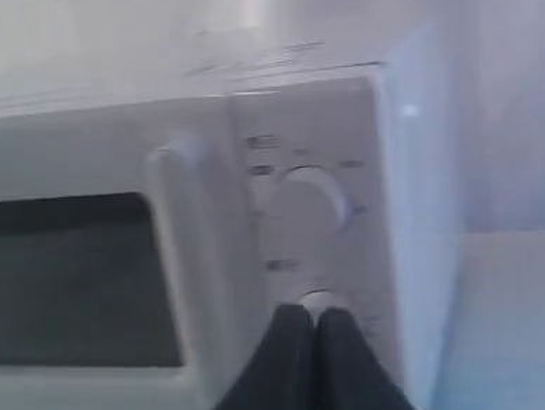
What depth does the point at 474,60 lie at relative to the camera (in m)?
0.71

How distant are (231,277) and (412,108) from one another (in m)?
0.15

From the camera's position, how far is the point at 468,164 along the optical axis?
753mm

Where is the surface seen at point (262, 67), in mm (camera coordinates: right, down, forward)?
(-6, -82, 410)

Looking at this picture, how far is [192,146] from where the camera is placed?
361 mm

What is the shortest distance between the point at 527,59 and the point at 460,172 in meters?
0.14

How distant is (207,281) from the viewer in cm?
39.7

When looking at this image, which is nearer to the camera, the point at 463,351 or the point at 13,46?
the point at 463,351

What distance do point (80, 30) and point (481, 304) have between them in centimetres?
58.3

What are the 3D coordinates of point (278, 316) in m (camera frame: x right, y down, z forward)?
(0.001, 0.018, 0.111)

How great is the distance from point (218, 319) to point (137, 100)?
0.13m

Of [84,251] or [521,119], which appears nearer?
[84,251]

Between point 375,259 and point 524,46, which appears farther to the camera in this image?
point 524,46

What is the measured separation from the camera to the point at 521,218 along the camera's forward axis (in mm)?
757

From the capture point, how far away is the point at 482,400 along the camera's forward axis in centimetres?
49.3

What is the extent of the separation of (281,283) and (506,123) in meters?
0.43

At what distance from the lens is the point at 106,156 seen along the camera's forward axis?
0.39 metres

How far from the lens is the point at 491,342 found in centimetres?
56.0

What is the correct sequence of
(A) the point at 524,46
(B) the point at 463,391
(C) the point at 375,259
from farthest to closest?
1. (A) the point at 524,46
2. (B) the point at 463,391
3. (C) the point at 375,259

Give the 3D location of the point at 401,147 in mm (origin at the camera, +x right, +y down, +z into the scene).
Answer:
(73, -33, 387)

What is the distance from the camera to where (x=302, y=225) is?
14.11 inches

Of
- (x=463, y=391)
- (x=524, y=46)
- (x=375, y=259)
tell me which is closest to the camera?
(x=375, y=259)

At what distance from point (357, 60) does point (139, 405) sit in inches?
10.73
